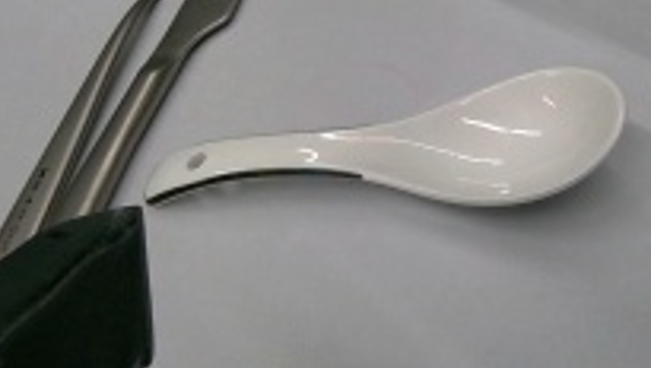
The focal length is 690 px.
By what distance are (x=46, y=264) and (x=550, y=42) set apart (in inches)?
6.93

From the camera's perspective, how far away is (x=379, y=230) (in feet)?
0.597

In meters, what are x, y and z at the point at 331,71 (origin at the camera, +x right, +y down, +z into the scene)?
(0.003, -0.037, 0.225)

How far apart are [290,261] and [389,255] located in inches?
1.03

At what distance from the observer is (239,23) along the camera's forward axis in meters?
0.253

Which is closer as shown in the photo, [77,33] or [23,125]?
[23,125]

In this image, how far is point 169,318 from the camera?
0.182 metres

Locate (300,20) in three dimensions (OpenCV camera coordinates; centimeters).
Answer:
(-0.8, -5.8, 24.6)

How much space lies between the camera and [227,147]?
199mm

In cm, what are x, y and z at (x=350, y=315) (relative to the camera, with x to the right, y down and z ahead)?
(0.7, 3.2, 16.8)

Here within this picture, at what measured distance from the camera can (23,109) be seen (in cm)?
25.3

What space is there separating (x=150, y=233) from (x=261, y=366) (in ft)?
0.187

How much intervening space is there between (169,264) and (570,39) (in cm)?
13.6

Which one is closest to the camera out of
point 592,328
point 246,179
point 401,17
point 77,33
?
point 592,328

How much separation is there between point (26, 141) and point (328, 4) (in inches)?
4.40

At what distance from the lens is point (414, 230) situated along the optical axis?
179 millimetres

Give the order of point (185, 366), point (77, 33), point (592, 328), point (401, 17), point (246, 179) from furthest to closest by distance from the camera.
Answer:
point (77, 33) > point (401, 17) > point (246, 179) > point (185, 366) > point (592, 328)

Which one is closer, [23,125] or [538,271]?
[538,271]

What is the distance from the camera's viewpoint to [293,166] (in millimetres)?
191

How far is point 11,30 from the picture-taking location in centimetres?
28.8

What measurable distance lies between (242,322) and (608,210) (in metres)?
0.096

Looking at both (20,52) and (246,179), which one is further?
(20,52)

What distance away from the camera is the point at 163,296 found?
18.7 cm
